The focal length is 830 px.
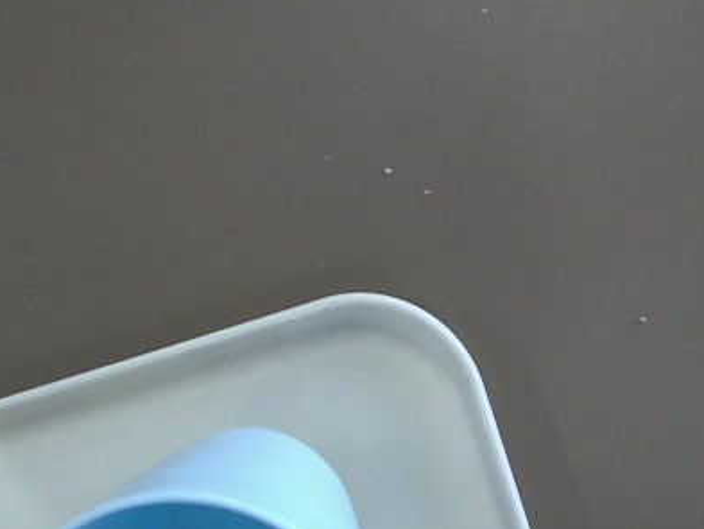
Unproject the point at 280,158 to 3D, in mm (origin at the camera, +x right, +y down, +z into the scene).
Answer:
(-22, -32, 247)

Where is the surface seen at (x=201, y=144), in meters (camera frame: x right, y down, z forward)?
(-0.046, -0.036, 0.249)

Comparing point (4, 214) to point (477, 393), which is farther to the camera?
point (4, 214)

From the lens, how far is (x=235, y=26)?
24.8cm

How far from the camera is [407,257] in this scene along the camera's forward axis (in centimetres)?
24.3

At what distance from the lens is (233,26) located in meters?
0.25

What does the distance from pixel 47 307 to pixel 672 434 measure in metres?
0.19

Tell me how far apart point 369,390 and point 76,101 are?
0.414 ft

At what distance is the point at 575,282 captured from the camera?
0.24 m

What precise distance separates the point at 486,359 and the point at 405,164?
6.1 cm

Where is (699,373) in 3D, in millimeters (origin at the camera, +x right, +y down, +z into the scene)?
(96, 30, 236)

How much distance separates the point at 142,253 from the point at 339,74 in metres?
0.08

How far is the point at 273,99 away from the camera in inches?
9.73

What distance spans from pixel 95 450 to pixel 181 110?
0.348 ft

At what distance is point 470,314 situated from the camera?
0.792 feet

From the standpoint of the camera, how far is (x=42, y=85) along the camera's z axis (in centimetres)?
25.3

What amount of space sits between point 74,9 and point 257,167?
0.08m

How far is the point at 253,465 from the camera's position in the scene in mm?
217

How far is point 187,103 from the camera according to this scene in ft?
0.82
